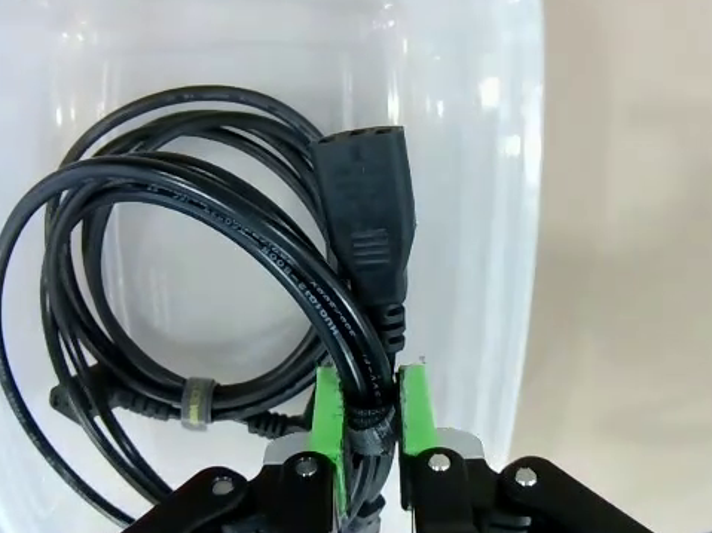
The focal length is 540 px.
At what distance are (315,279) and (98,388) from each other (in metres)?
0.160

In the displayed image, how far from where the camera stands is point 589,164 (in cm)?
26.2

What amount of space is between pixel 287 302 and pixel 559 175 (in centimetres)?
15.3

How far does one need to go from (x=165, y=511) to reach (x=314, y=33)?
205 mm

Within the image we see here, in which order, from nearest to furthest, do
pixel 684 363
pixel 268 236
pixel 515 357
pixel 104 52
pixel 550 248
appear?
pixel 268 236 < pixel 515 357 < pixel 104 52 < pixel 550 248 < pixel 684 363

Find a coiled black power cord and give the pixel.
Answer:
(127, 229)

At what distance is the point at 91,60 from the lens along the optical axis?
0.216 m

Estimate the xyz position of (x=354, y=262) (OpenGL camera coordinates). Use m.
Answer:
(0.000, 0.001, -0.130)

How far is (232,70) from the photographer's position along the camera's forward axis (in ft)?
0.745

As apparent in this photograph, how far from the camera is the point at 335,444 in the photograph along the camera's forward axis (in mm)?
113

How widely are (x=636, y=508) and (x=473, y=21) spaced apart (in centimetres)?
37.1

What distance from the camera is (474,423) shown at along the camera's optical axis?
0.174 metres

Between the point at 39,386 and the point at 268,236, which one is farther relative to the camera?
the point at 39,386

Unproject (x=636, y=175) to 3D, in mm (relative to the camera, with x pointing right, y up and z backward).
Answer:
(154, 49, -266)

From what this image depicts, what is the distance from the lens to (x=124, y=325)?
25.6cm

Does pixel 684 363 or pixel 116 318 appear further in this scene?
pixel 684 363

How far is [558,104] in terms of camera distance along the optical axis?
0.252 m

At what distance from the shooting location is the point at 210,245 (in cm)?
25.0
